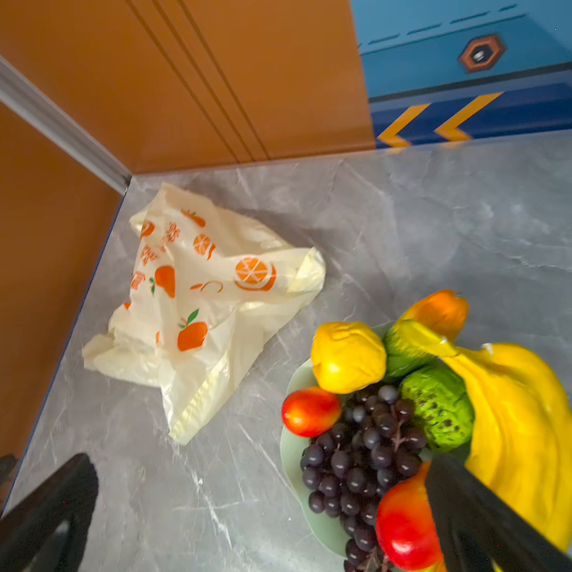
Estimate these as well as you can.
<question>alignment move for the pale green dish near (317, 531)?</question>
<answer>Right by 5.5 cm, down by 27.0 cm</answer>
<question>What forward distance along the gripper's axis separates the fingertips from the pale green dish near (317, 531)?</question>
<answer>12.8 cm</answer>
